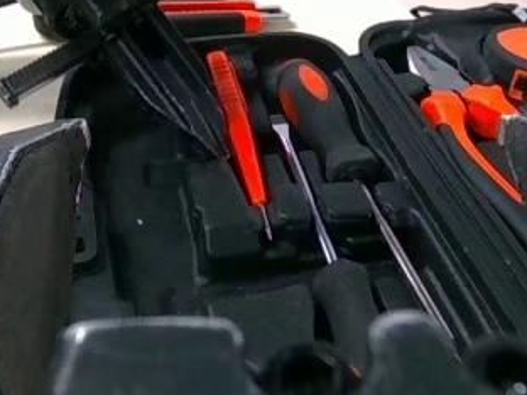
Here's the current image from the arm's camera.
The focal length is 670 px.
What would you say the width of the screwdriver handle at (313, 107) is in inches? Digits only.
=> 0.9
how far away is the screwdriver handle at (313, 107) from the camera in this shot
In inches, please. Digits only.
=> 12.0
